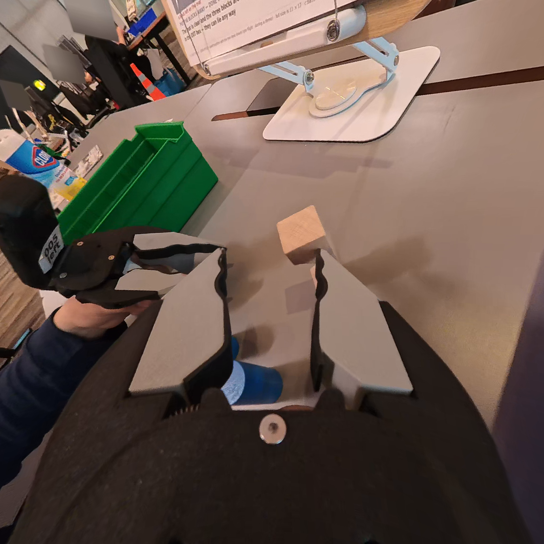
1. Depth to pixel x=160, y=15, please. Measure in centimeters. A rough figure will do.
322 cm
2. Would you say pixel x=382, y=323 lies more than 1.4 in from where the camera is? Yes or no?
yes
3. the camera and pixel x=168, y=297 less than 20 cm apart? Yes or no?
yes
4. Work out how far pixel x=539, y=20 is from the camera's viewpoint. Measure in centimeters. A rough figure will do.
25 cm
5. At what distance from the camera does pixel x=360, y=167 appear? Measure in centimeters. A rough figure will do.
27 cm
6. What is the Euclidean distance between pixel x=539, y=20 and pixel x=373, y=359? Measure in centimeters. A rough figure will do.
43 cm
